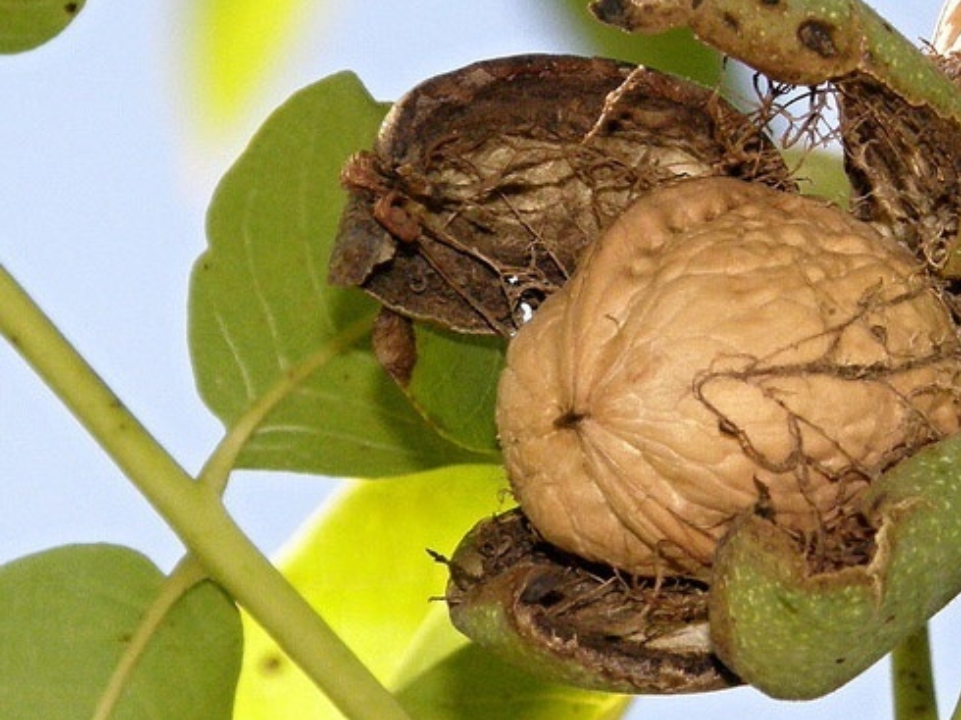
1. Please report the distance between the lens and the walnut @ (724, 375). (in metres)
0.305 metres.
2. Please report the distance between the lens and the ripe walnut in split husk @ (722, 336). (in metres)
0.306 metres.
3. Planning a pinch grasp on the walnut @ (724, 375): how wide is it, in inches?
1.3 inches.
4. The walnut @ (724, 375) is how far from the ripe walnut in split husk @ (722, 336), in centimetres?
0.3 centimetres.
